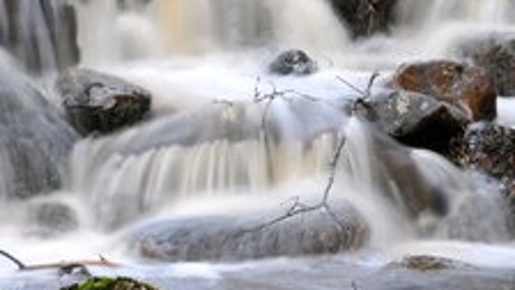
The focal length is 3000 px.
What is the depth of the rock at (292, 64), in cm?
1559.3
